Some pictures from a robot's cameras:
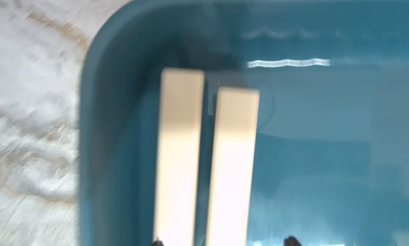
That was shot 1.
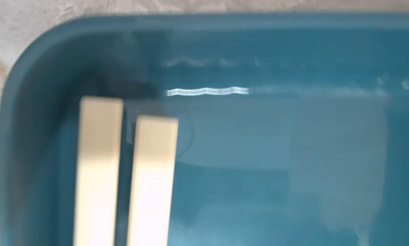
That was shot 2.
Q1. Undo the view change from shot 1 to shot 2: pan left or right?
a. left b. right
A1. a

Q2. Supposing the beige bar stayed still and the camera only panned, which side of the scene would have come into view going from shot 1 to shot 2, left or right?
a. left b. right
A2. b

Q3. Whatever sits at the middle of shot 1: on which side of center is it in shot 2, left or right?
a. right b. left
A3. b

